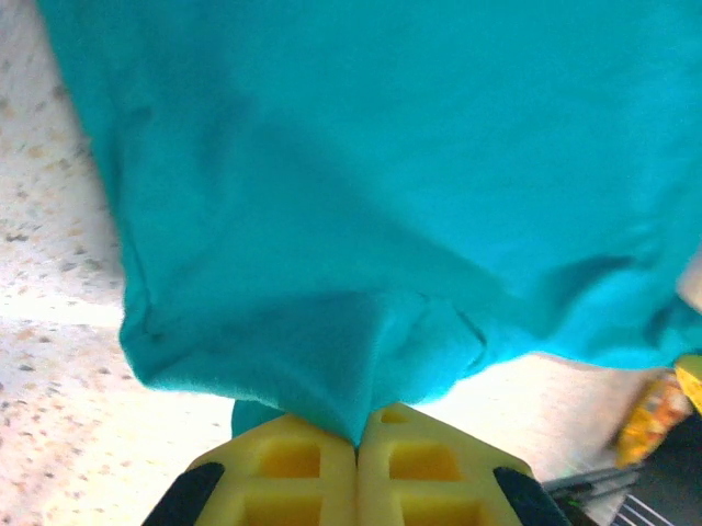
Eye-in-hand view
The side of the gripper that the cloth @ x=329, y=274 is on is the left.
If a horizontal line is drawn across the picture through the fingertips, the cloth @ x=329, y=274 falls above it.
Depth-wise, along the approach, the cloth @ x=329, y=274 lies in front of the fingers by 10 cm.
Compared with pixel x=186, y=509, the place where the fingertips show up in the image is higher.
